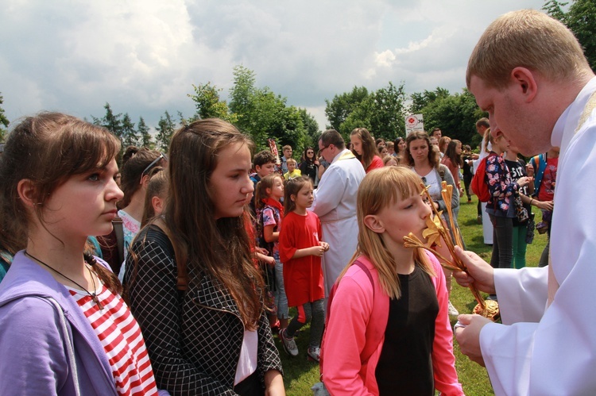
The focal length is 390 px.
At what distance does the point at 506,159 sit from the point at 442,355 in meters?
4.06

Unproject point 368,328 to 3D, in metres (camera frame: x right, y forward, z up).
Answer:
(0.35, 1.95, -0.65)

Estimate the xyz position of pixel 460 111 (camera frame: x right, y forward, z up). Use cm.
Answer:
(1766, 4266, 941)

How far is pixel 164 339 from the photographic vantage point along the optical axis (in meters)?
1.55

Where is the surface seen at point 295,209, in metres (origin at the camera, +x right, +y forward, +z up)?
(-0.03, 4.49, -0.14)

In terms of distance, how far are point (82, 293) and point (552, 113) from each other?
180 cm

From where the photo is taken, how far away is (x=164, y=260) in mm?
1561

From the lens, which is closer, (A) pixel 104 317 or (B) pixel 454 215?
(A) pixel 104 317

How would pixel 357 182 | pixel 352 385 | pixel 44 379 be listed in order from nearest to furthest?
pixel 44 379 < pixel 352 385 < pixel 357 182

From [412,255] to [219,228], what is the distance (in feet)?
3.62

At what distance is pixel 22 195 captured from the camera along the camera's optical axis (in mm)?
1333

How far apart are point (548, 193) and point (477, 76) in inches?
191

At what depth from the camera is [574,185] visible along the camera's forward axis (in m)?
1.13

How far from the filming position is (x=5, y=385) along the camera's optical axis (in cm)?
108

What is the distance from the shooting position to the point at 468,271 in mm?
2055

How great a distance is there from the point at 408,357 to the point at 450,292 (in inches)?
161

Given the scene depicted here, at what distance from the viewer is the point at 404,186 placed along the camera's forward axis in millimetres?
2170

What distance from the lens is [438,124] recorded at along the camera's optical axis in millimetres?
45688

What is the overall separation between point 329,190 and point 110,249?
8.63 feet

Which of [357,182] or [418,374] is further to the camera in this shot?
[357,182]

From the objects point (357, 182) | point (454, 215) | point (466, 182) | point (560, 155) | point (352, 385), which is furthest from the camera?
point (466, 182)

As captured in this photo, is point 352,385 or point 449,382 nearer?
point 352,385

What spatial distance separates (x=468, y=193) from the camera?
1368 cm
